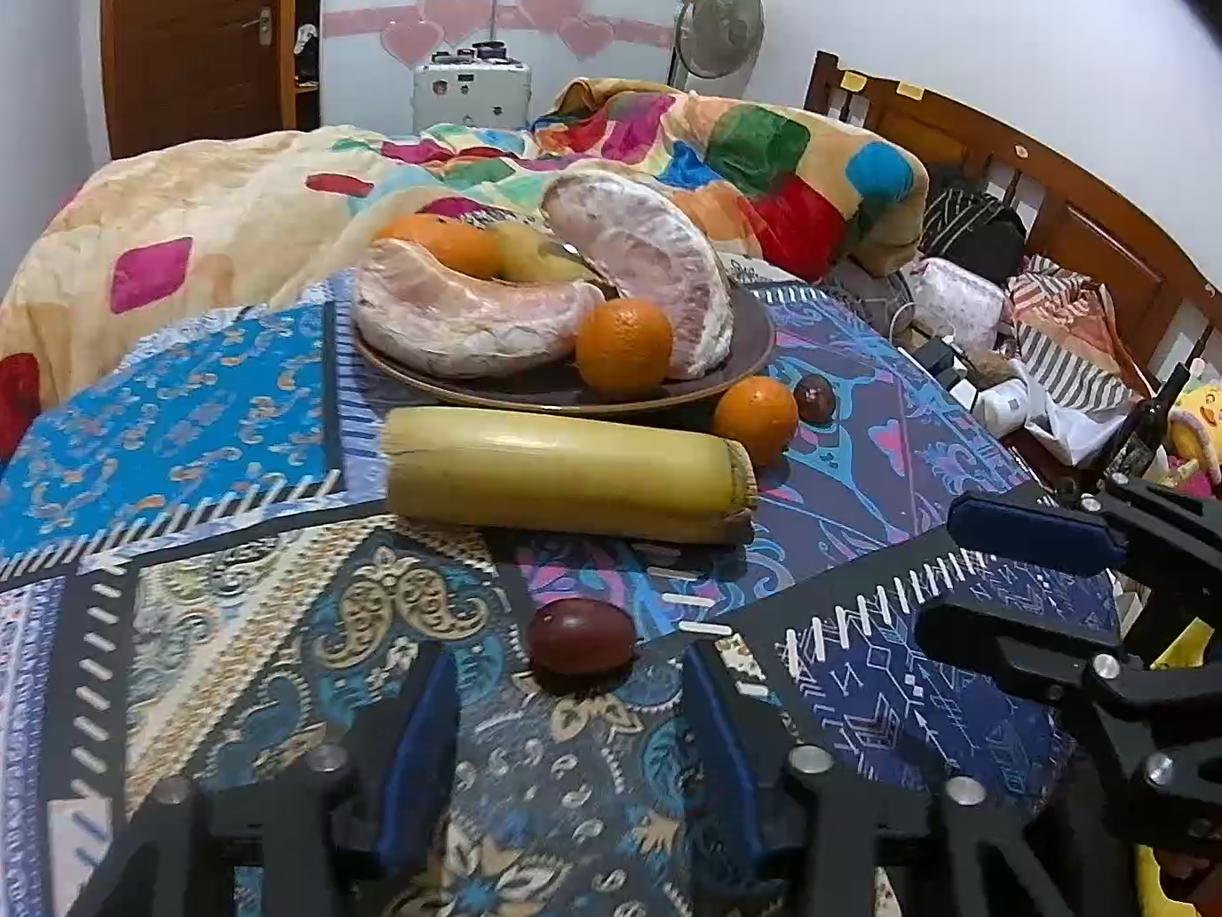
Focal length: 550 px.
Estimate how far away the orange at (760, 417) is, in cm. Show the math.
Actual span ≈ 2.8 cm
Endpoints: (728, 390), (789, 441)
Span in the image = √((789 - 728)² + (441 - 390)²) = 80 px
Depth = focal length · actual span / span in the image = 550 · 2.8 / 80 = 19.2 cm
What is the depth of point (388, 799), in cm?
6.9
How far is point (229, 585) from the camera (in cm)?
14.3
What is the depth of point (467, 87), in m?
1.243
